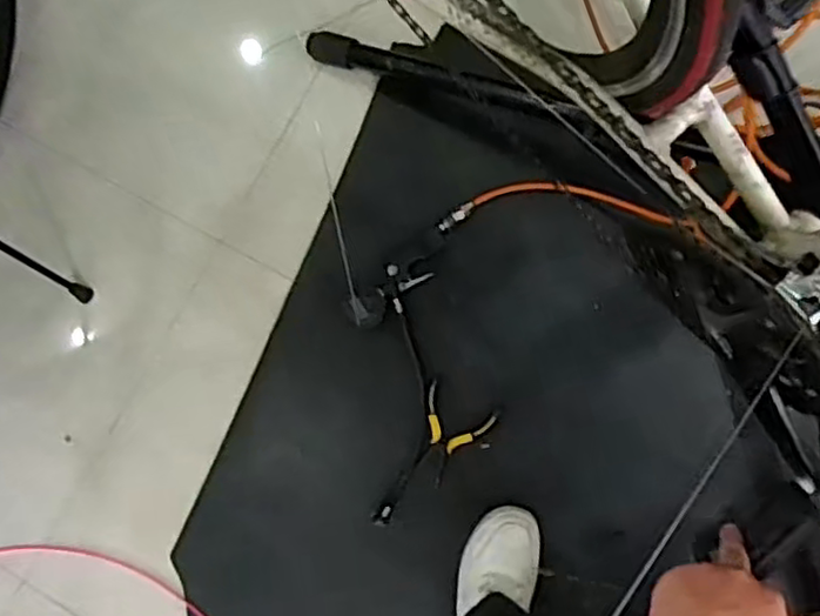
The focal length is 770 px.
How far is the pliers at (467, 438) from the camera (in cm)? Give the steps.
Edge pixels: (435, 380), (436, 485)
Actual size across the view ≈ 15.7 cm
Apparent size = √((436 − 435)² + (485 − 380)²) = 105 px
Depth = focal length × actual size / apparent size = 770 × 15.7 / 105 = 115.1 cm
